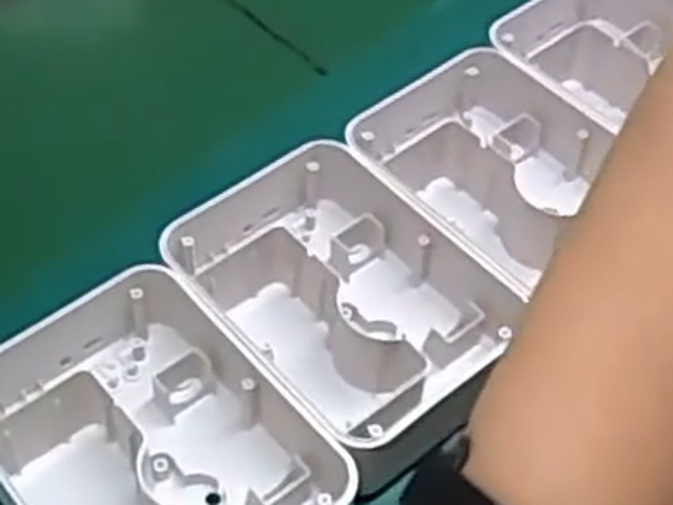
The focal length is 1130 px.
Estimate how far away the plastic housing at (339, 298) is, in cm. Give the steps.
Edge pixels: (254, 174), (463, 424)
Actual size ≈ 13.1 cm
Apparent size = √((463 − 254)² + (424 − 174)²) = 326 px
Distance from the camera = focal length × actual size / apparent size = 1130 × 13.1 / 326 = 45.4 cm
